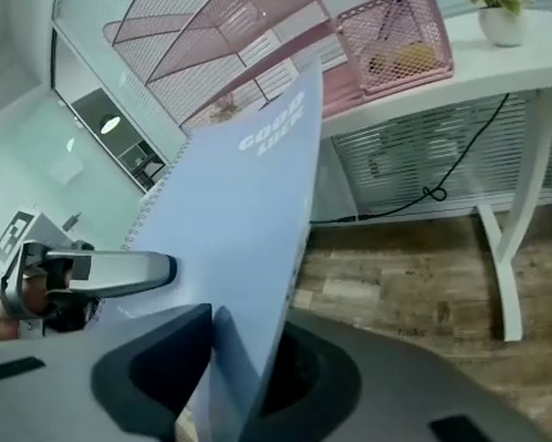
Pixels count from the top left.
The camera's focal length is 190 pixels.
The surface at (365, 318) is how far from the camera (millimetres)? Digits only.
737
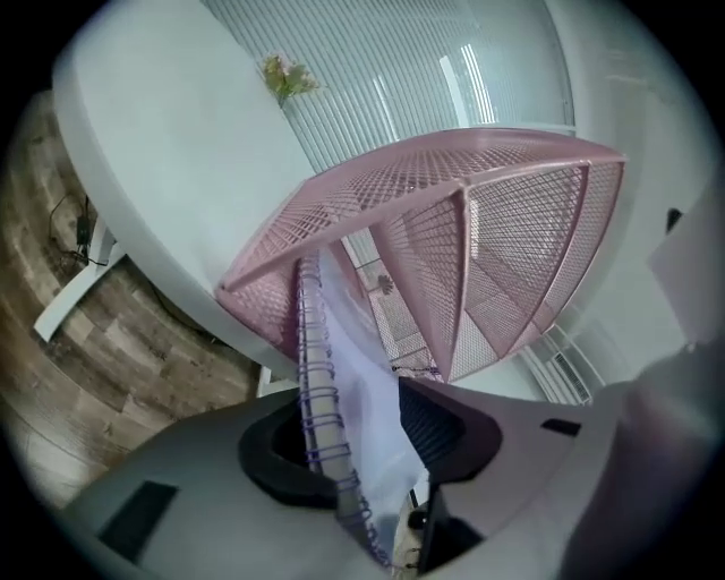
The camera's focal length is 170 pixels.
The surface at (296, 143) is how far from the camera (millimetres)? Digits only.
366
